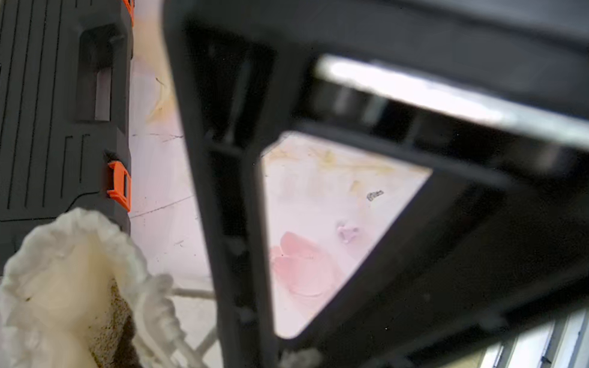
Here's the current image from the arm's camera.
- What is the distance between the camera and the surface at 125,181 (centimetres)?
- 37.3 cm.
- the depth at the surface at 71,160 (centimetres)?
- 34.1 cm.
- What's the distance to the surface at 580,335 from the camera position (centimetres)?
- 42.7 cm.
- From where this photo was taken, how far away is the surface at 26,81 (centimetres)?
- 36.7 cm.
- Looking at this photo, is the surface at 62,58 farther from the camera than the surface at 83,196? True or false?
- True.
